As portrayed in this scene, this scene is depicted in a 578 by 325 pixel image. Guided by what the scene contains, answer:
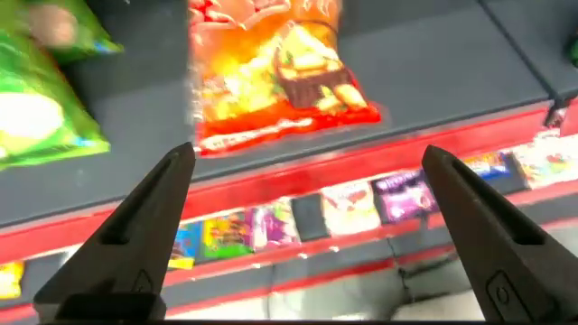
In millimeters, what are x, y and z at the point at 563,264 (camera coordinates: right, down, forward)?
(69, 23, 76)

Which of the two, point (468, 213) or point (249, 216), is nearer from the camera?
point (468, 213)

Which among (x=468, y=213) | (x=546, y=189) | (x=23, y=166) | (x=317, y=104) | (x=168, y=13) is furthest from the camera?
(x=546, y=189)

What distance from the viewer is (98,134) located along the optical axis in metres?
0.31

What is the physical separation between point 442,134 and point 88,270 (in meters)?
0.29

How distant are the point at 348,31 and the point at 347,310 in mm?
947

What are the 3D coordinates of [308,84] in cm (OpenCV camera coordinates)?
(1.6, -7.3, 25.2)

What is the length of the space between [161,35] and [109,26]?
0.08 m

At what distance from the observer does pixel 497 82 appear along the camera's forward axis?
0.28 metres

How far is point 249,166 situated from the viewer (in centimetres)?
28.1

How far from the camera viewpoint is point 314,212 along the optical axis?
66.8 cm

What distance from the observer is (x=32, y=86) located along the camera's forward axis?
0.27 meters

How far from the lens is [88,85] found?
13.92 inches

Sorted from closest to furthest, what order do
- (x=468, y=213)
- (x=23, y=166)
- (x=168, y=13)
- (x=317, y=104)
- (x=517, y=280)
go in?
(x=517, y=280) < (x=468, y=213) < (x=317, y=104) < (x=23, y=166) < (x=168, y=13)

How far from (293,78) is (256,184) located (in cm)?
10.3

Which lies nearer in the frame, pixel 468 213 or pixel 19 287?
pixel 468 213

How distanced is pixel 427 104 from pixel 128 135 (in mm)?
305

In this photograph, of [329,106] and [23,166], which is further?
[23,166]

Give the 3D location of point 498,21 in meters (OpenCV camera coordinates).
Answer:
(0.224, -0.161, 0.317)

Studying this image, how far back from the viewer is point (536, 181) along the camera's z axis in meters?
0.64

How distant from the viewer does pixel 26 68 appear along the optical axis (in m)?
0.27

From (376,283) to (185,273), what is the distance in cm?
67.9

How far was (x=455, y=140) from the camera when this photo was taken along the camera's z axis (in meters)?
0.28
